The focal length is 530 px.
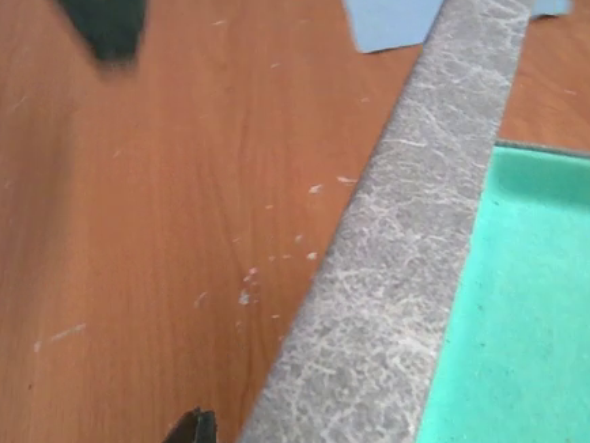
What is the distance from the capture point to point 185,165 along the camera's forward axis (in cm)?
34.8

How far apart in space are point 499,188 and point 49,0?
0.474 meters

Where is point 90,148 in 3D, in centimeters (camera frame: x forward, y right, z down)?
(37.2, -14.7, -5.2)

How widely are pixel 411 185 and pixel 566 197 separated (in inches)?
4.71

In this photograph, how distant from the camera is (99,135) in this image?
378 mm

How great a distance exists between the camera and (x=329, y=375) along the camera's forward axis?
0.056 meters

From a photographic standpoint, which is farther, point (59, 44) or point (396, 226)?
point (59, 44)

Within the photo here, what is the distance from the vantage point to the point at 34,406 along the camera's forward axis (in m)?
0.270

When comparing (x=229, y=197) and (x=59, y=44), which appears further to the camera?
(x=59, y=44)

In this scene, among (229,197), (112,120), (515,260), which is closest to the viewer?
(515,260)

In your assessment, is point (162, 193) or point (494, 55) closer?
point (494, 55)

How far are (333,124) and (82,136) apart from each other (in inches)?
7.19

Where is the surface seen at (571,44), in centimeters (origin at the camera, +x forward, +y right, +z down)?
(35.2, 17.1, -11.0)

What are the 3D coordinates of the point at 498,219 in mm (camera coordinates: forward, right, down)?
(172, 63, 0)

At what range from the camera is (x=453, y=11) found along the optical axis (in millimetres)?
102

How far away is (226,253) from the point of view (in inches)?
12.06

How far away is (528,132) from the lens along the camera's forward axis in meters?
0.320

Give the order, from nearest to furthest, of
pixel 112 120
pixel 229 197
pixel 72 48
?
pixel 229 197
pixel 112 120
pixel 72 48

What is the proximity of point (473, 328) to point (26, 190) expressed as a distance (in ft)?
1.053

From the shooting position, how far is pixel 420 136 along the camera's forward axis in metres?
0.081

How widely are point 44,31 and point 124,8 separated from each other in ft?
1.271

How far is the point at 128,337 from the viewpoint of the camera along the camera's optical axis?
0.285 m

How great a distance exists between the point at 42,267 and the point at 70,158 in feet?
0.292
